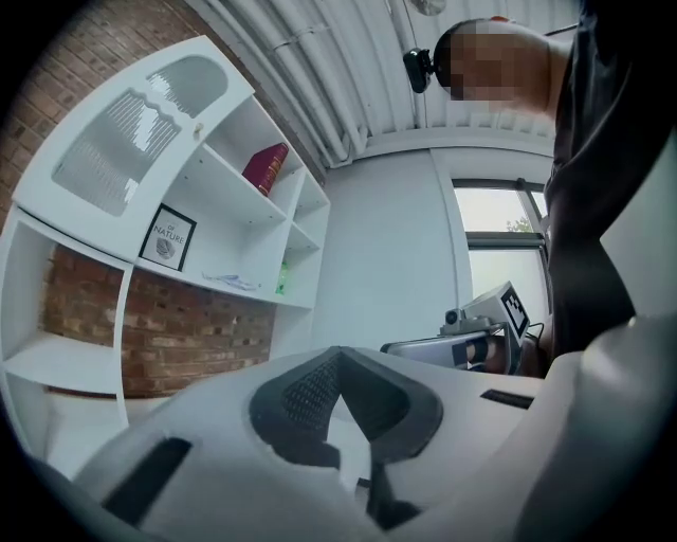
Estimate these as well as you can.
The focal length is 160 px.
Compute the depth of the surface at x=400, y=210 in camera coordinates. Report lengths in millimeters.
approximately 1132 mm
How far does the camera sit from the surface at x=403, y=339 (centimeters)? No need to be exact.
approximately 87 cm
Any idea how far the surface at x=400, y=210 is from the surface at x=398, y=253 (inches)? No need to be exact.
approximately 14 in
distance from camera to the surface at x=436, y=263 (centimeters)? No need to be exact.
approximately 93 cm
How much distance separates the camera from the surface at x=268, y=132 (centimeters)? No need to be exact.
approximately 52 cm
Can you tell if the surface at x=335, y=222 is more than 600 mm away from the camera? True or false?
true
